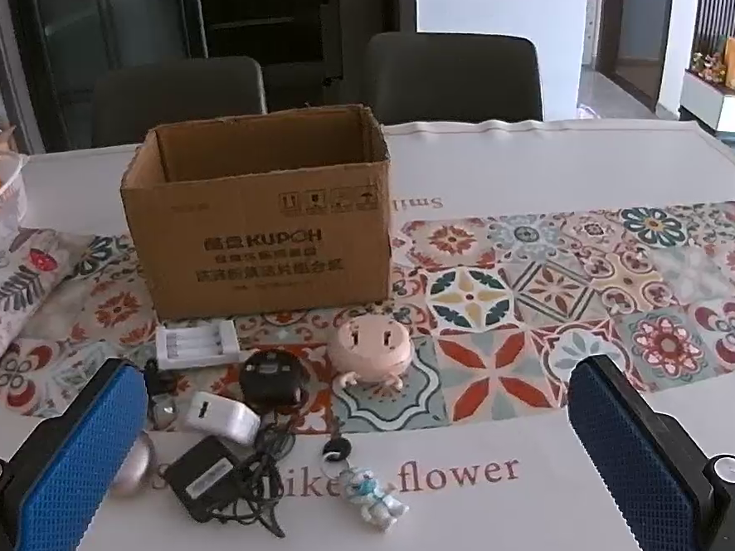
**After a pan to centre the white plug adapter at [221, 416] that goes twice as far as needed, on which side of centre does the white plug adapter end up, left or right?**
right

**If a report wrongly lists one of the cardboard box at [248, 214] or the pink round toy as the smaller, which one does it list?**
the cardboard box

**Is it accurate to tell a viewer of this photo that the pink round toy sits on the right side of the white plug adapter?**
yes

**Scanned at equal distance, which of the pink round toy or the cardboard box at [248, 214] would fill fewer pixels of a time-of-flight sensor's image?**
the pink round toy

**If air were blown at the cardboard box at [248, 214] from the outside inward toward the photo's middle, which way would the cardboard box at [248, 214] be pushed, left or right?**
right

